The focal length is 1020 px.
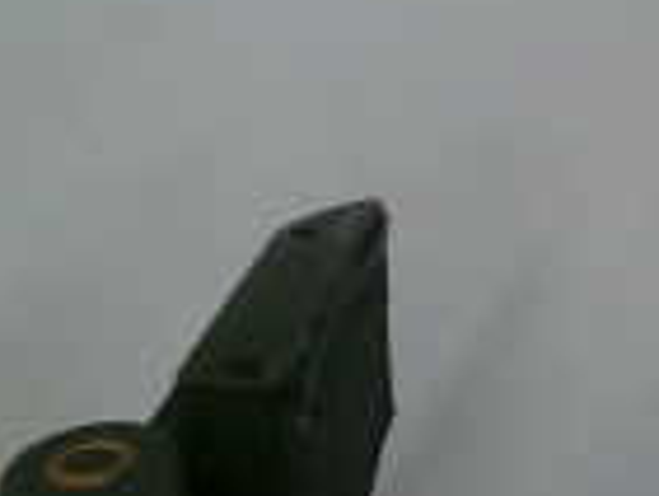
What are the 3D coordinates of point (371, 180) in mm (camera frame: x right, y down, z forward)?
(8, -11, 170)

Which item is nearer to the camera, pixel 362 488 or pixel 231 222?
pixel 362 488

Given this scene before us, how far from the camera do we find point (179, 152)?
0.17 meters

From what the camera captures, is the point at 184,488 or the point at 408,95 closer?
the point at 184,488

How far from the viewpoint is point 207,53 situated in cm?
17.6

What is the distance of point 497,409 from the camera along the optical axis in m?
0.16

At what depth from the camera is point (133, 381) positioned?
0.519 ft

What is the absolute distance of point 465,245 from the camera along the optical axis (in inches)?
6.56

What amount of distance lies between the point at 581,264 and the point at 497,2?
5.1 centimetres

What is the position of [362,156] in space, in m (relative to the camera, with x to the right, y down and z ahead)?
(0.006, -0.015, 0.171)

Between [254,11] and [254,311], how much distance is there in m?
0.10

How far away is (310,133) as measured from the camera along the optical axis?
0.565 feet

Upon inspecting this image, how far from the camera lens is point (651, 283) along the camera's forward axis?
6.51 inches

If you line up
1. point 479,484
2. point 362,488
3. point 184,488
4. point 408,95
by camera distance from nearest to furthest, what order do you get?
point 184,488 < point 362,488 < point 479,484 < point 408,95

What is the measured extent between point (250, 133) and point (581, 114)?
5.7 centimetres

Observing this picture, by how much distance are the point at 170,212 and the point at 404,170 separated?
0.123 feet

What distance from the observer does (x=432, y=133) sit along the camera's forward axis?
173 millimetres

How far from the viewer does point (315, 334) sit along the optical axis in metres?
0.08

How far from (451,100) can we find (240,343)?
0.10m

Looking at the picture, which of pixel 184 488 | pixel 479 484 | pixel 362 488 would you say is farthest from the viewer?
pixel 479 484

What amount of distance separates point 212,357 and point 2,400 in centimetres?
8.6

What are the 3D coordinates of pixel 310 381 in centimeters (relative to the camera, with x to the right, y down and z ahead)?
(-0.1, 1.0, 7.9)
